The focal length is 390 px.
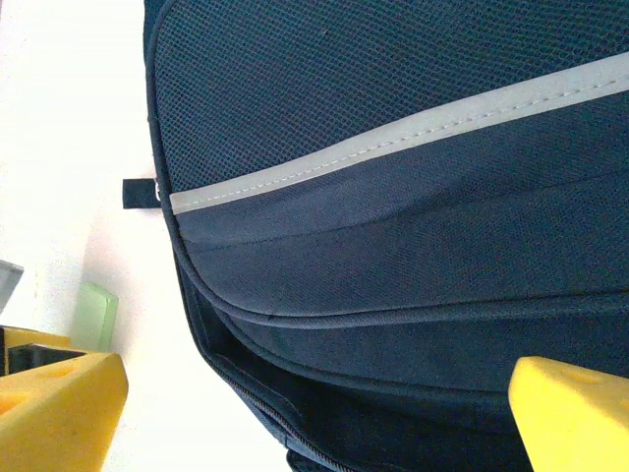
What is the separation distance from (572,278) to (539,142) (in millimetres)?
40

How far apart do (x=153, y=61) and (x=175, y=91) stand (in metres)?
0.021

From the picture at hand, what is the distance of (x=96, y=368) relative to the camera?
0.272 feet

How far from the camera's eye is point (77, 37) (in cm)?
43.2

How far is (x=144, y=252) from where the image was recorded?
1.114ft

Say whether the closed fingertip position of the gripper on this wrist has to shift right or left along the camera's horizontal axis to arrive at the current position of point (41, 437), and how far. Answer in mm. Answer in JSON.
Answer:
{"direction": "left", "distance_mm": 49}

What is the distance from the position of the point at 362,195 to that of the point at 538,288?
0.060 metres

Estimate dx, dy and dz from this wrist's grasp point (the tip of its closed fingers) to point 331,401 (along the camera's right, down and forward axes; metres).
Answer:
(0.007, 0.038, 0.074)

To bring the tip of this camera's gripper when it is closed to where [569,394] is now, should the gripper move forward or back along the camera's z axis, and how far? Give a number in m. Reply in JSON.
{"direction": "back", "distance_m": 0.020}

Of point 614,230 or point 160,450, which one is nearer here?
point 614,230

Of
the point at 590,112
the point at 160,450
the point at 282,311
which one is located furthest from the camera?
the point at 160,450

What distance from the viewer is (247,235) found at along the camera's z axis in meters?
0.156

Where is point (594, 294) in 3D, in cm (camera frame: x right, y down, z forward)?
(7.7, 1.6, 10.5)

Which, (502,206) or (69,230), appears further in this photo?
(69,230)

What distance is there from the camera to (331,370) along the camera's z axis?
161 millimetres

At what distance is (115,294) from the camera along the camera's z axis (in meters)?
0.358

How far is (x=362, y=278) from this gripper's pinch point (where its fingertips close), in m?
0.047

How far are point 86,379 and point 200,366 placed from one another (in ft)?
0.745

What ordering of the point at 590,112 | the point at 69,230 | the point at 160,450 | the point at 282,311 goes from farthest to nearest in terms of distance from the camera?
the point at 69,230, the point at 160,450, the point at 282,311, the point at 590,112

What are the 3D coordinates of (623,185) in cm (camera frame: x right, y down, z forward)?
(8.4, -1.4, 10.3)

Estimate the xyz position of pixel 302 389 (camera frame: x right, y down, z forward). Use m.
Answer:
(-0.005, 0.068, 0.171)

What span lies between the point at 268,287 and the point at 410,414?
3.07 inches

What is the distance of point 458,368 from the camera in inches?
5.40

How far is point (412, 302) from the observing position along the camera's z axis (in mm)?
125

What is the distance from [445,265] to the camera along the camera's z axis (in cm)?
12.1

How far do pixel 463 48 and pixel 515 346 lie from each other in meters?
0.098
